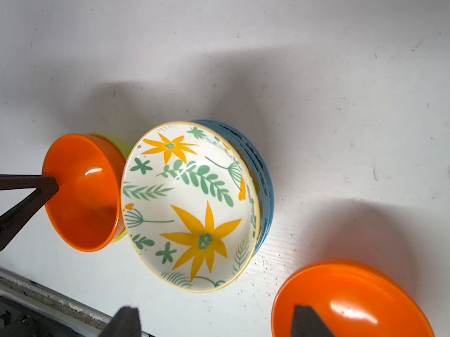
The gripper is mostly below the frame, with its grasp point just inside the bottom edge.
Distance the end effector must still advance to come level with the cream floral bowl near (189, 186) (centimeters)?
Estimated 16.5 centimeters.

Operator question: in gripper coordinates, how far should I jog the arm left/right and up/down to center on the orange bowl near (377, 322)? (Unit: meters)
Shift 0.132 meters right and 0.127 meters down.

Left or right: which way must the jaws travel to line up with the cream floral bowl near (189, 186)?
Easy: left.

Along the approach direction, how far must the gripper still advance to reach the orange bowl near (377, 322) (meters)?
0.092 meters.

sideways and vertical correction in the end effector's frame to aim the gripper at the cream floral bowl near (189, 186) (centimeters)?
You'd move 2.4 centimeters left and 5.3 centimeters down.

